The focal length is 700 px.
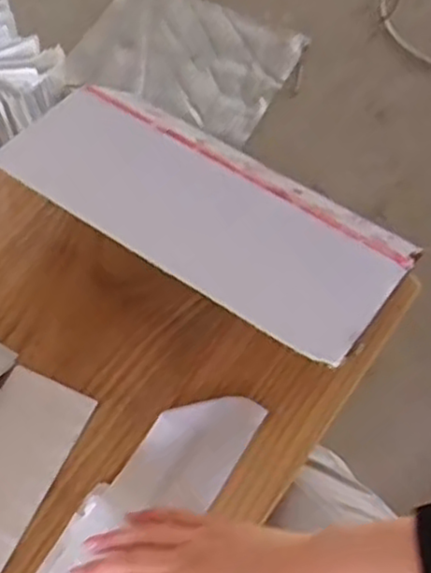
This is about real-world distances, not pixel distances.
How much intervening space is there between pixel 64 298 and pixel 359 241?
0.839ft

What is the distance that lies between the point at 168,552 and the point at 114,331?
0.221m

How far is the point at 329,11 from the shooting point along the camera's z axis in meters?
1.550

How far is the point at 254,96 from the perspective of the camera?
4.929ft

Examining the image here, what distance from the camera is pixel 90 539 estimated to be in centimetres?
49.0

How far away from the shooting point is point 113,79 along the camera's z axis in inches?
58.77

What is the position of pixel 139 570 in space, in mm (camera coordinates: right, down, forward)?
(-50, 190, 441)

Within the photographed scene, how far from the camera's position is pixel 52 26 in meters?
1.436

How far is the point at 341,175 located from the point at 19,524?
1.042m

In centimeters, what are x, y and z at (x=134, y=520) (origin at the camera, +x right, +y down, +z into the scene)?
(-5.8, 16.8, 48.0)

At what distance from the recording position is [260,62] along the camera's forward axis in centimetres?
149.1

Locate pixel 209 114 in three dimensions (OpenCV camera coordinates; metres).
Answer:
(-0.019, -0.325, 1.448)

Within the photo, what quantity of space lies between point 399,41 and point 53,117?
1091 millimetres

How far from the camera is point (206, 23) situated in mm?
1582

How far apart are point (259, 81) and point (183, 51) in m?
0.177

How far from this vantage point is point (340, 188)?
4.585ft

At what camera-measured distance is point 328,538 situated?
42.1 centimetres

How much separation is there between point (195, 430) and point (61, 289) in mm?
181
